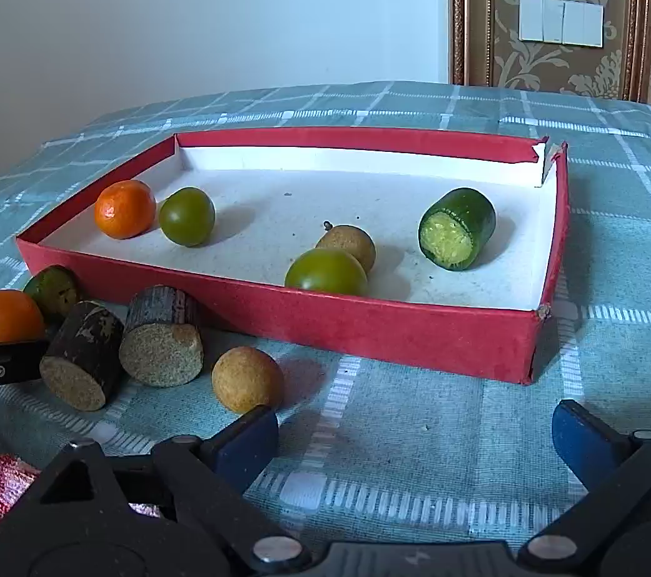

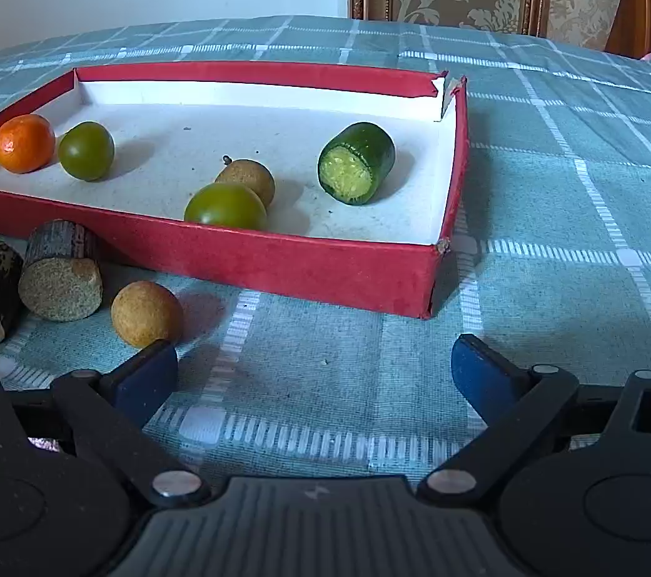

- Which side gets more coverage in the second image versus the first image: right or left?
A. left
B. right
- B.
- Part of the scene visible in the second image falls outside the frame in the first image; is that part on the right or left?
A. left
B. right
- B.
